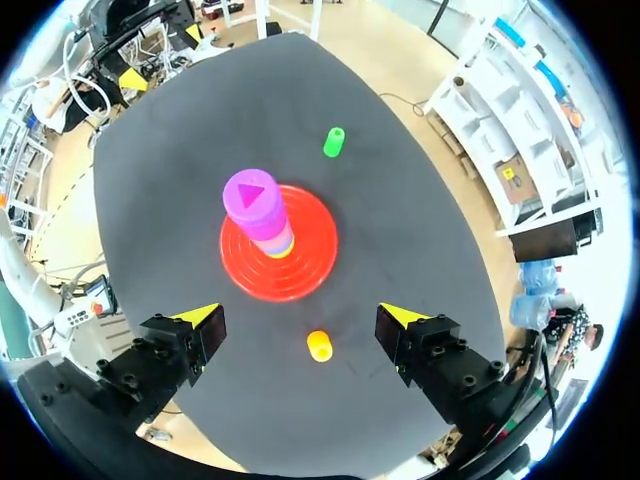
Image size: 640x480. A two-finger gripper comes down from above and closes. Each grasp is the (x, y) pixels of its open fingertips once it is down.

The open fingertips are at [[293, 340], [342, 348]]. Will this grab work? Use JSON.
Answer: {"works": true}

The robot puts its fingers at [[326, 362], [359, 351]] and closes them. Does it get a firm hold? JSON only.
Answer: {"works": false, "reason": "misses"}

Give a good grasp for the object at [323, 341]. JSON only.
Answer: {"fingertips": [[302, 349], [336, 339]]}

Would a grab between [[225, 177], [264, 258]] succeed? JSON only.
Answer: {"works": true}

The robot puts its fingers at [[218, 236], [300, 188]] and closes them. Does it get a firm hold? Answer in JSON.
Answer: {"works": true}

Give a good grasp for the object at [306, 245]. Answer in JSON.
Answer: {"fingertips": [[216, 218], [283, 173]]}

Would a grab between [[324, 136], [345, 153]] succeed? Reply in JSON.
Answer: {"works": true}

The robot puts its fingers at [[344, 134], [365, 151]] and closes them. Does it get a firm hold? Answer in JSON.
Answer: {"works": false, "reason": "misses"}

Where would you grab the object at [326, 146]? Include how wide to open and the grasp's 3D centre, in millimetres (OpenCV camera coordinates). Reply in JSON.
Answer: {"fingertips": [[320, 141], [346, 149]], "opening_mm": 44, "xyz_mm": [41, -144, 320]}

